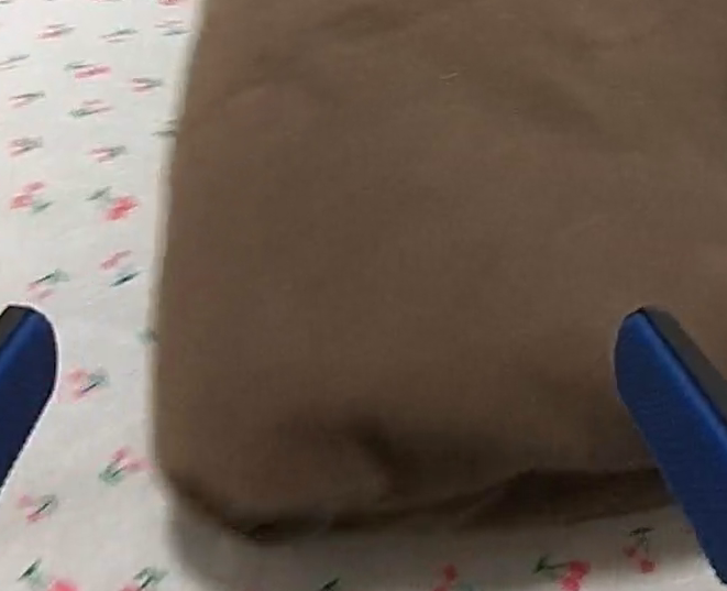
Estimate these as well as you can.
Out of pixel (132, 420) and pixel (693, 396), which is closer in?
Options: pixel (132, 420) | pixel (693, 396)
pixel (693, 396)
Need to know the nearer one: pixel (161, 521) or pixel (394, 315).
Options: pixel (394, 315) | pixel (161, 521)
pixel (394, 315)
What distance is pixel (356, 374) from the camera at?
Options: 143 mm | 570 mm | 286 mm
143 mm
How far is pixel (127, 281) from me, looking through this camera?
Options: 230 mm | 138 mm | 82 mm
230 mm
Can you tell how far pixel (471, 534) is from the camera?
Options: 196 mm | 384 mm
196 mm
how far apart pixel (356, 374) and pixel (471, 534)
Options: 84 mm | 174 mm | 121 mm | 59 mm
84 mm
